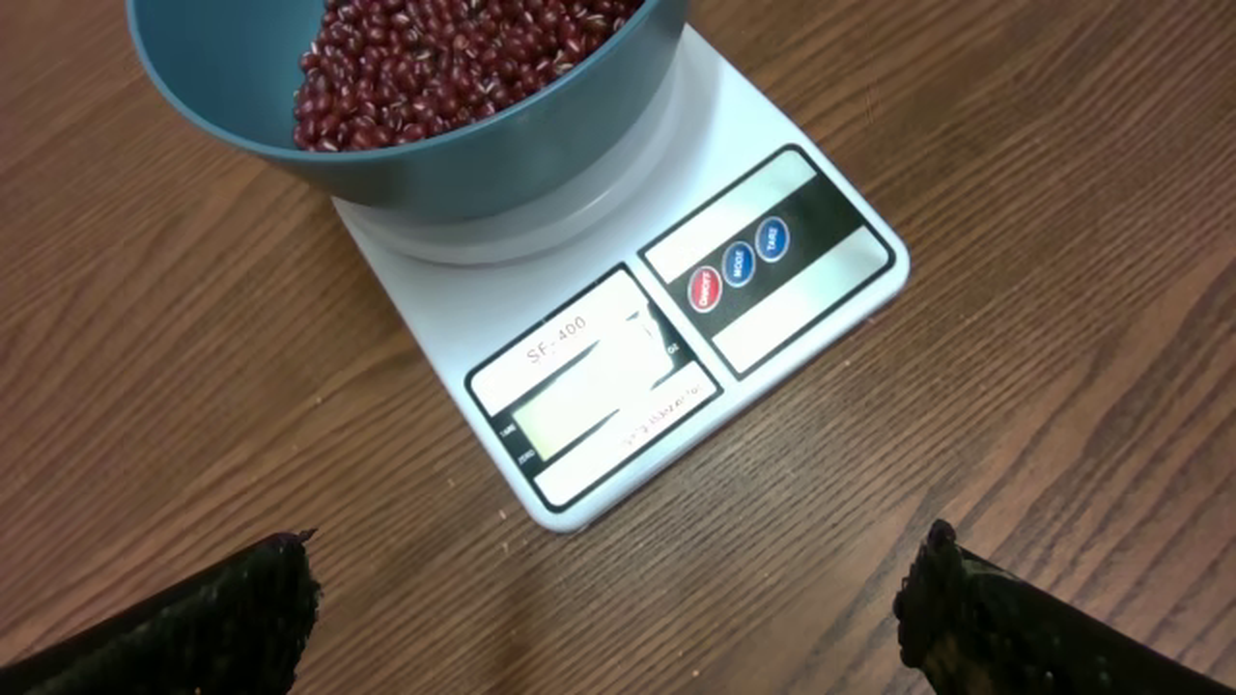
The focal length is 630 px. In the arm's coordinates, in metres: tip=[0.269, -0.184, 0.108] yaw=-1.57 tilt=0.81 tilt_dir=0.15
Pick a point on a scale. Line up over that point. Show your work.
Scale: at (615, 309)
Where the gripper would land: (672, 572)
Offset right in the image ≈ -0.016 m
Offset up in the image ≈ 0.083 m
Image right, in the arm's axes = (cos(yaw), sin(yaw)) = (cos(-1.57), sin(-1.57)) = (0.001, -1.000)
Image up, in the arm's axes = (-sin(yaw), cos(yaw)) = (1.000, 0.001)
Move = offset right × image right + offset up × image up = -0.016 × (0.001, -1.000) + 0.083 × (1.000, 0.001) = (0.083, 0.016) m
Target = tip + move = (0.269, -0.184) + (0.083, 0.016) = (0.352, -0.168) m
Distance to move = √(0.083² + 0.016²) = 0.085 m
Lined up before moving (within 0.02 m)? 0.085 ≥ 0.02, so no
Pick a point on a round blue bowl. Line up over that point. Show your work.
Round blue bowl: at (221, 47)
Where the gripper would land: (672, 572)
Offset right in the image ≈ -0.135 m
Offset up in the image ≈ 0.157 m
Image right, in the arm's axes = (cos(yaw), sin(yaw)) = (cos(-1.57), sin(-1.57)) = (0.001, -1.000)
Image up, in the arm's axes = (-sin(yaw), cos(yaw)) = (1.000, 0.001)
Move = offset right × image right + offset up × image up = -0.135 × (0.001, -1.000) + 0.157 × (1.000, 0.001) = (0.157, 0.135) m
Target = tip + move = (0.269, -0.184) + (0.157, 0.135) = (0.426, -0.049) m
Distance to move = √(0.157² + 0.135²) = 0.207 m
Lined up before moving (within 0.02 m)? 0.207 ≥ 0.02, so no
